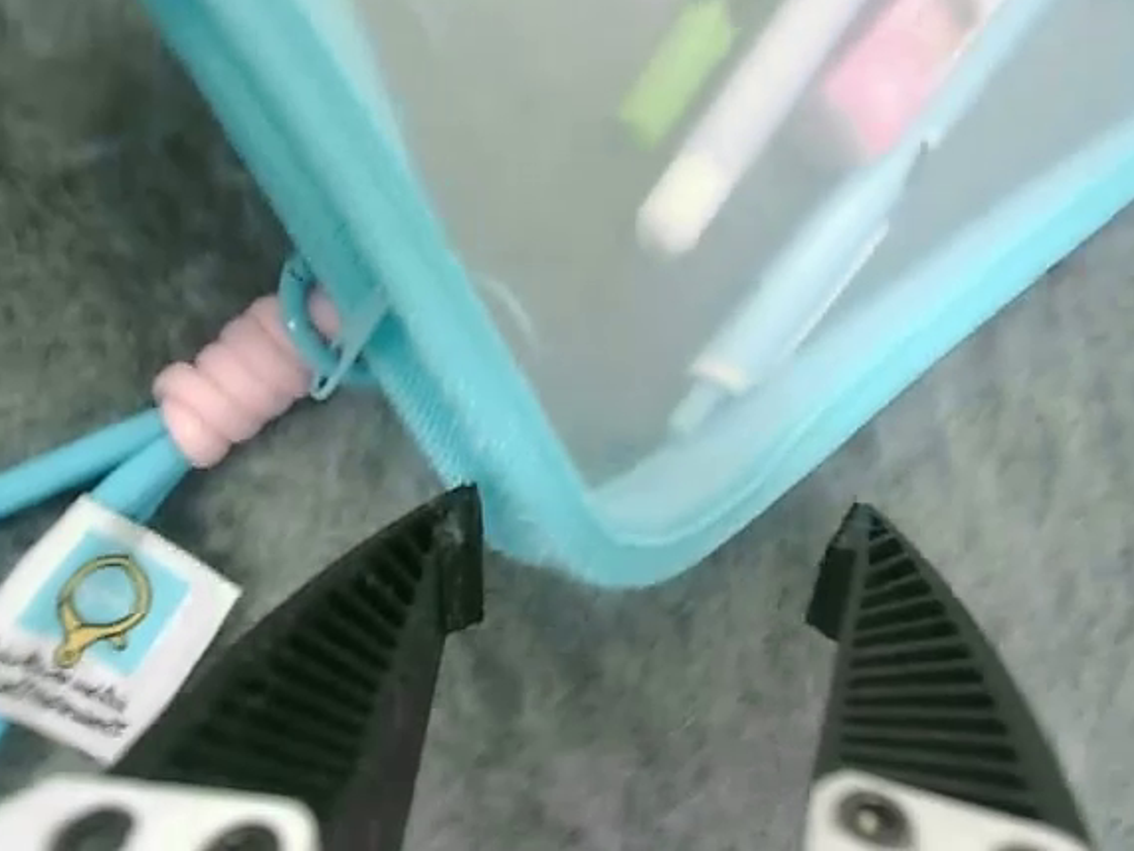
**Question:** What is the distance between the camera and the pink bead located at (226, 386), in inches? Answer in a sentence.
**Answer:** The pink bead located at (226, 386) appears at a camera distance of 5.4 in.

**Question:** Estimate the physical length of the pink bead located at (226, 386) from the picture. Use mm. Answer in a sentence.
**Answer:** Tip to tip, the pink bead located at (226, 386) measures about 23 mm.

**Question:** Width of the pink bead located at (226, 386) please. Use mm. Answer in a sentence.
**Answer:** Width-wise, the pink bead located at (226, 386) comes in at 15 mm.

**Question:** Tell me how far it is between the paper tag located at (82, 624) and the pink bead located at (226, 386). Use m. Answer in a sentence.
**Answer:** Measured point to point, the paper tag located at (82, 624) and the pink bead located at (226, 386) are 0.040 m apart.

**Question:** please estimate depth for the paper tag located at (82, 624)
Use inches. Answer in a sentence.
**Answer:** From the lens, the paper tag located at (82, 624) is about 5.2 in away.

